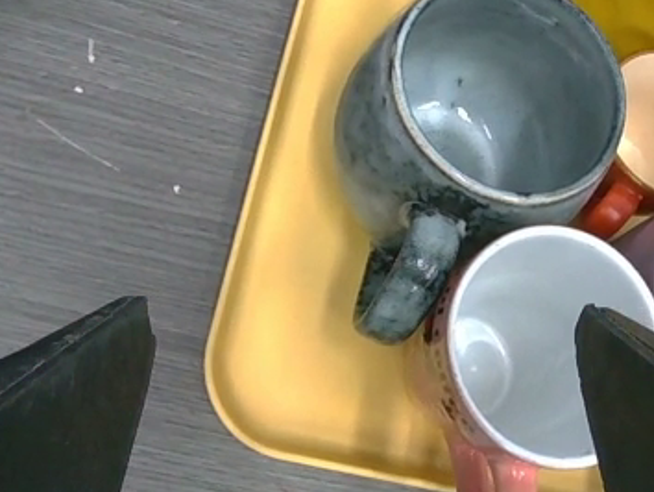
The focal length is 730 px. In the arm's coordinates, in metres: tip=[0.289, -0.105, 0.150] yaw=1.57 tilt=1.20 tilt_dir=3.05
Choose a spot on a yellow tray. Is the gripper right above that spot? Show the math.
Yellow tray: pixel (313, 394)
Going straight down, the gripper lands at: (277, 382)
Offset right in the picture ≈ 0.014 m
Offset up in the picture ≈ -0.004 m
Picture right, in the arm's axes = (cos(yaw), sin(yaw)) = (cos(1.57), sin(1.57)) = (0.001, 1.000)
Picture up, in the arm's axes = (-sin(yaw), cos(yaw)) = (-1.000, 0.001)
Move = offset right × picture right + offset up × picture up = 0.014 × (0.001, 1.000) + (-0.004) × (-1.000, 0.001) = (0.004, 0.014) m
New position = tip + move = (0.289, -0.105) + (0.004, 0.014) = (0.293, -0.091) m
Distance to move = √(0.004² + 0.014²) = 0.015 m
Lined up (within 0.02 m)? 0.015 < 0.02, so yes
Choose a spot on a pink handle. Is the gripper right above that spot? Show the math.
Pink handle: pixel (494, 481)
Going straight down, the gripper lands at: (277, 382)
Offset right in the picture ≈ 0.058 m
Offset up in the picture ≈ -0.034 m
Picture right, in the arm's axes = (cos(yaw), sin(yaw)) = (cos(1.57), sin(1.57)) = (0.001, 1.000)
Picture up, in the arm's axes = (-sin(yaw), cos(yaw)) = (-1.000, 0.001)
Move = offset right × picture right + offset up × picture up = 0.058 × (0.001, 1.000) + (-0.034) × (-1.000, 0.001) = (0.034, 0.058) m
New position = tip + move = (0.289, -0.105) + (0.034, 0.058) = (0.323, -0.047) m
Distance to move = √(0.034² + 0.058²) = 0.067 m
Lined up (within 0.02 m)? 0.067 ≥ 0.02, so no
